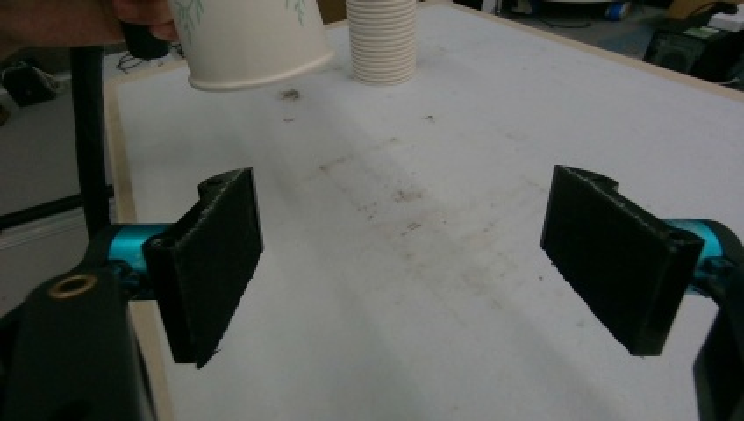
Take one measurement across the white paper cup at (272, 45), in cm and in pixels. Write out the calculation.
Actual size ≈ 6.0 cm
Edges: (183, 45), (327, 45)
Size in pixels = 327 - 183 = 144 px
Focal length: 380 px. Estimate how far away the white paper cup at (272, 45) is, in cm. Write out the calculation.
Depth = focal length × actual size / size in pixels = 380 × 6.0 / 144 = 15.8 cm
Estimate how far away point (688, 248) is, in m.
0.07
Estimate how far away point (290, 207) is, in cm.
27.4
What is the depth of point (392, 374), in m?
0.18
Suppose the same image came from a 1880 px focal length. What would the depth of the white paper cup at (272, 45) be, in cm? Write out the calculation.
Depth = focal length × actual size / size in pixels = 1880 × 6.0 / 144 = 78.3 cm
